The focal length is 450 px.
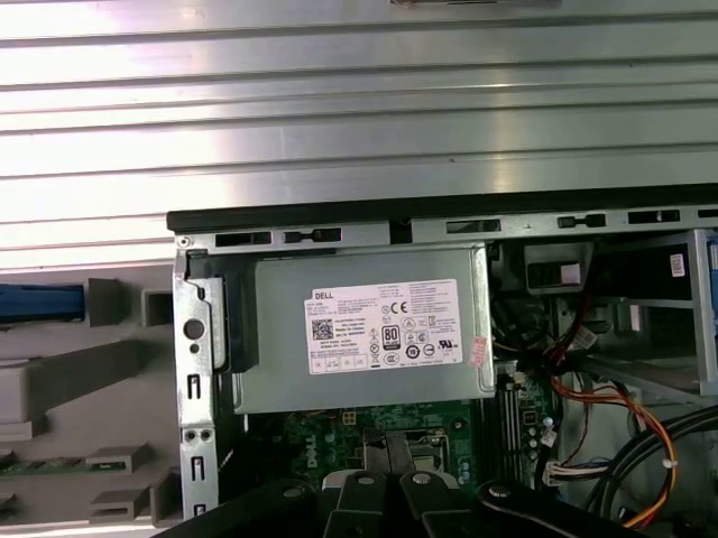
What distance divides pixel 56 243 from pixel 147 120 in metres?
0.132

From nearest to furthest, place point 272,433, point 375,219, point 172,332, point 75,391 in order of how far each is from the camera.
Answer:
point 375,219
point 75,391
point 272,433
point 172,332

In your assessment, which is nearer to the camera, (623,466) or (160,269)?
(623,466)

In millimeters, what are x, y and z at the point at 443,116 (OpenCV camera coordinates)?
(74, -140, 390)

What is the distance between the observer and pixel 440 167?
38.8 cm

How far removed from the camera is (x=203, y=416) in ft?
0.671

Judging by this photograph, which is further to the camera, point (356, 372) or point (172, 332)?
point (172, 332)

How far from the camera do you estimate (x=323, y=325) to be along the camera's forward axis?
0.728 ft

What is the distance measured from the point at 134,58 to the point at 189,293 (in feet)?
0.954

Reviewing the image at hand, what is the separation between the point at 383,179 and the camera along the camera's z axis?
1.268 ft

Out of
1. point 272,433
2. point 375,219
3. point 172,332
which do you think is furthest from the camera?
point 172,332

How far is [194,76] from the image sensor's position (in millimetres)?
385

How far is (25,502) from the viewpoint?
0.363m

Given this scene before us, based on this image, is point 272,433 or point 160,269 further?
point 160,269

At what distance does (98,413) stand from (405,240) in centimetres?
31.4

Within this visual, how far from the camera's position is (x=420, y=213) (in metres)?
0.214

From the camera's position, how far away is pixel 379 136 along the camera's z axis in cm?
38.8

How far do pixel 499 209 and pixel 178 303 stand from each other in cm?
15.9

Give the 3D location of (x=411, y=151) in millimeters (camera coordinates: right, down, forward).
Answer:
(45, -107, 388)

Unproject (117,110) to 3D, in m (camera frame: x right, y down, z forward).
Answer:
(-0.211, -0.143, 0.383)

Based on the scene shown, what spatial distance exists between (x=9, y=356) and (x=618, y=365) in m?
0.476

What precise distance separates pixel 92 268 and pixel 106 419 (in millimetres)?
128

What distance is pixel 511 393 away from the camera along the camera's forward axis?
0.358 metres
